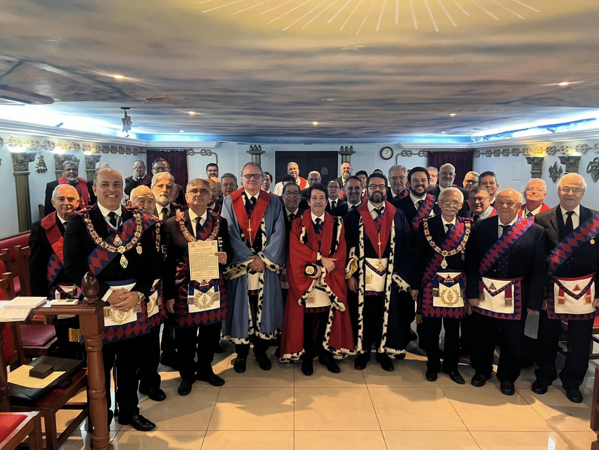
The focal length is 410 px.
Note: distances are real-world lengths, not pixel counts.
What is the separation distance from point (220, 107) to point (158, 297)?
145 inches

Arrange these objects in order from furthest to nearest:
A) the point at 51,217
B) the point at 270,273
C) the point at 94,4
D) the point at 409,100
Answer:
1. the point at 409,100
2. the point at 270,273
3. the point at 51,217
4. the point at 94,4

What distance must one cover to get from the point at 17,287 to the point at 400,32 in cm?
373

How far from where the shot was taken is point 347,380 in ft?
10.5

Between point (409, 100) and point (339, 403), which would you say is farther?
point (409, 100)

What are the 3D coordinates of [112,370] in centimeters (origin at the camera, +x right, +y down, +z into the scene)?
(-150, 116, 326)

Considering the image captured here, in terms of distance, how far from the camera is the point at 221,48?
2641mm

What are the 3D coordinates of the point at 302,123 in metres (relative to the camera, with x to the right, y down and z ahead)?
(0.06, -1.94, 7.79)

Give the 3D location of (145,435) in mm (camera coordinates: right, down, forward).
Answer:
(-952, 1295, 2514)

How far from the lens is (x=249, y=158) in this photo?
1225 cm

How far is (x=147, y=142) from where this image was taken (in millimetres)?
11586

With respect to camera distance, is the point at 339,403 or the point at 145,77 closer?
the point at 339,403

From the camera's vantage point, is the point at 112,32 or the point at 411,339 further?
the point at 411,339

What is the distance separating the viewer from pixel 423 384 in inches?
123

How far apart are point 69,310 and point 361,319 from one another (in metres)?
2.13

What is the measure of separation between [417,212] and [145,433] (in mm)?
2701

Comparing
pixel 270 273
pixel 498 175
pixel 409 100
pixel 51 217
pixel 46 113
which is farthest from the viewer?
pixel 498 175

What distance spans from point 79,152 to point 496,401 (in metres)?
8.68

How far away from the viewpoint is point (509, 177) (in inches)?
409

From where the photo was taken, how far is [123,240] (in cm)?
234

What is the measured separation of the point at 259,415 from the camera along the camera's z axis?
2.73 metres

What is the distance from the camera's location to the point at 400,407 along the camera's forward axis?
282 centimetres

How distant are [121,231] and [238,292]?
3.69 feet
